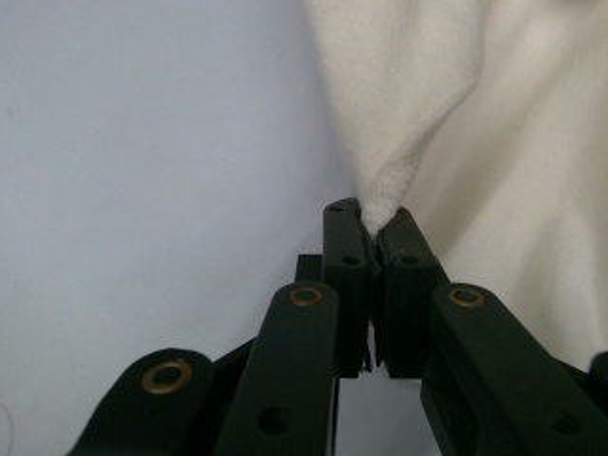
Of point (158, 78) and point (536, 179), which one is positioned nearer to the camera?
point (536, 179)

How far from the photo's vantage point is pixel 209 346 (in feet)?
0.392

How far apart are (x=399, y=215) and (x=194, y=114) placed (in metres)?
0.088

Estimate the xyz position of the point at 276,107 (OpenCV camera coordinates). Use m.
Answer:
(-0.009, -0.042, 0.143)

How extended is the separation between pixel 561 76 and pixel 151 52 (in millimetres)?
147

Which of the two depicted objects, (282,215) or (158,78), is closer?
(282,215)

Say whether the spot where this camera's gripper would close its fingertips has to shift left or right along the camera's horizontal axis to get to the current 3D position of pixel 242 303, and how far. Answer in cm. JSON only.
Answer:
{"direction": "left", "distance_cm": 3.6}

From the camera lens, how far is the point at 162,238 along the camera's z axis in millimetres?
135

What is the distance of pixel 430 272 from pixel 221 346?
6.8 cm

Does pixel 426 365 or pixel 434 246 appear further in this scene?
pixel 434 246

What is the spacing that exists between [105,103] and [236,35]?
0.183 feet

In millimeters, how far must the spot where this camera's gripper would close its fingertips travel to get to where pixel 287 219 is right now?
29

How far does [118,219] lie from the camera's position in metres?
0.141

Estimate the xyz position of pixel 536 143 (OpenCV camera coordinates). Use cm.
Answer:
(6.8, -2.5, 11.5)

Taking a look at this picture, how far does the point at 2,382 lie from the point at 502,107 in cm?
17.3

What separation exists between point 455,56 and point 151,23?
12.2 cm

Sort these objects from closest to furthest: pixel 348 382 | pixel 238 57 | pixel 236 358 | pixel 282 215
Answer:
pixel 236 358, pixel 348 382, pixel 282 215, pixel 238 57

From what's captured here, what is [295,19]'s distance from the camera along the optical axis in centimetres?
15.5

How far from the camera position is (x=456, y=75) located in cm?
11.8

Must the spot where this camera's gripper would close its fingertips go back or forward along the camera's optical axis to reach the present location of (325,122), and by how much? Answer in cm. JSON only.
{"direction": "forward", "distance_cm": 2.4}

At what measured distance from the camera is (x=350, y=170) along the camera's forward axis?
113 millimetres

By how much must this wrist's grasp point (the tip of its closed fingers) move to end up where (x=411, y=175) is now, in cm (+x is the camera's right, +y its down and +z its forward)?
(1.2, -2.2, 0.0)

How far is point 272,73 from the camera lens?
0.148 m

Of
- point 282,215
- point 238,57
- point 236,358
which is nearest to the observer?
point 236,358

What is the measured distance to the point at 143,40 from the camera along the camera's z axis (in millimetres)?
168

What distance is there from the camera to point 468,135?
4.82 inches

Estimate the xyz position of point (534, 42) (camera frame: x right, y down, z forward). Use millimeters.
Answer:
(74, -59, 126)
